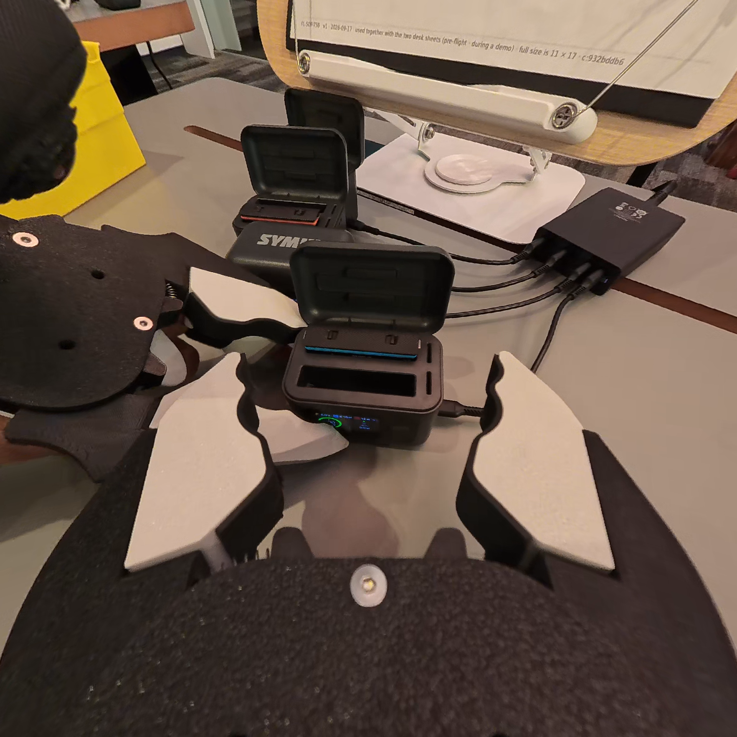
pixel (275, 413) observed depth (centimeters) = 14.2
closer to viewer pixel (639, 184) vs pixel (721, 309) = pixel (721, 309)
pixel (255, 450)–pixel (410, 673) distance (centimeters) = 5.4
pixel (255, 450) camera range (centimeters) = 7.8
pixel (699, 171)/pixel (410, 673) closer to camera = pixel (410, 673)
